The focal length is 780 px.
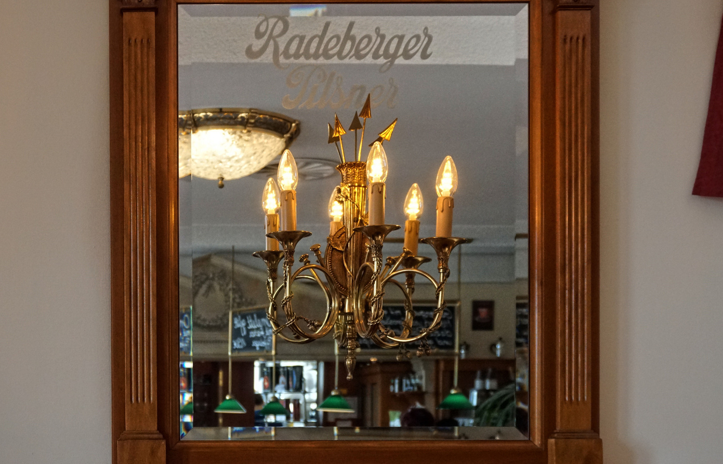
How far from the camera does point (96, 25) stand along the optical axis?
1706 mm

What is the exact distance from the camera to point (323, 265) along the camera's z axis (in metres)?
1.66

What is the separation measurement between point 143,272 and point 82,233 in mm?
173

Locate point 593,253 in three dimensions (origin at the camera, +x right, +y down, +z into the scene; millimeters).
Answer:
(501, 47, 1704)

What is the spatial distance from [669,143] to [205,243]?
3.43 ft

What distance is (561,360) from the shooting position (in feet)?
5.51

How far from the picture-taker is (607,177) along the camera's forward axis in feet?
5.72

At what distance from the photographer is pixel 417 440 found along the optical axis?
65.9 inches

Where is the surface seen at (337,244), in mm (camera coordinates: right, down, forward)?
(-51, 27, 1665)

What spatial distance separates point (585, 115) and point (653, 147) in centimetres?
18

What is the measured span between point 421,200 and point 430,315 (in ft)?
0.81

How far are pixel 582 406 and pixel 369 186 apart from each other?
648 millimetres

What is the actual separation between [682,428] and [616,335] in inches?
9.7

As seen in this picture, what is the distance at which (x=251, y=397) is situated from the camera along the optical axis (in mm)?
1657

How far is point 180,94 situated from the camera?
5.55 feet

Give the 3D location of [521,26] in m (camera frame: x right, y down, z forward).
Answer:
(0.35, -0.45, 1.73)

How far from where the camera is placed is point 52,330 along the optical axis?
5.49ft

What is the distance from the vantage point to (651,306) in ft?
5.69
